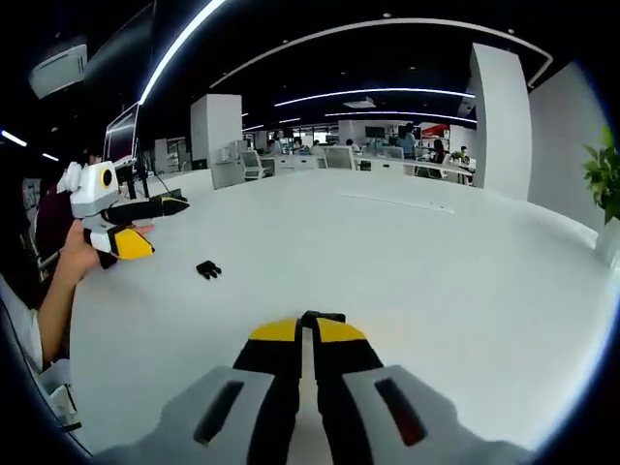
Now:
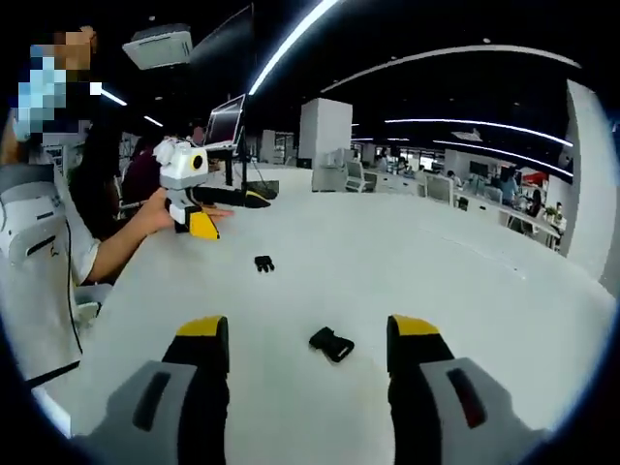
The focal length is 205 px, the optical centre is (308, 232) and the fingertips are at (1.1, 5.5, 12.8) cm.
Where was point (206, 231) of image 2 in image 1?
[137, 248]
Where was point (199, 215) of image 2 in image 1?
[123, 234]
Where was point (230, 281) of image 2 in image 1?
[185, 299]
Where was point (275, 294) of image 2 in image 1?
[232, 297]
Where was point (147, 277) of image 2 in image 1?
[97, 325]
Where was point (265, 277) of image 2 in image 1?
[216, 283]
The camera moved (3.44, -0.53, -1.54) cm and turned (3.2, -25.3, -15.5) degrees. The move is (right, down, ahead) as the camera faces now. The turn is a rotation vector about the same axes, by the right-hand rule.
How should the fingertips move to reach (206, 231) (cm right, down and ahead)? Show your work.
In image 1: (137, 248)
Lens distortion: too large to triangulate
Estimated depth ≈ 22.4 cm
Right of the camera ≈ -12.2 cm
Down from the camera ≈ -0.1 cm
From the fingertips = (right, down, depth) − fingertips = (-12.2, -0.1, 22.4) − (1.1, 5.5, 12.8) = (-13.3, -5.6, 9.6) cm
Would closing now pinch that exact spot? no
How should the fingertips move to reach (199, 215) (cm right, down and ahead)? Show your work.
In image 1: (123, 234)
Lens distortion: too large to triangulate
Estimated depth ≈ 22.6 cm
Right of the camera ≈ -13.5 cm
Down from the camera ≈ -2.0 cm
From the fingertips = (right, down, depth) − fingertips = (-13.5, -2.0, 22.6) − (1.1, 5.5, 12.8) = (-14.6, -7.5, 9.8) cm
Would closing now pinch that exact spot? no
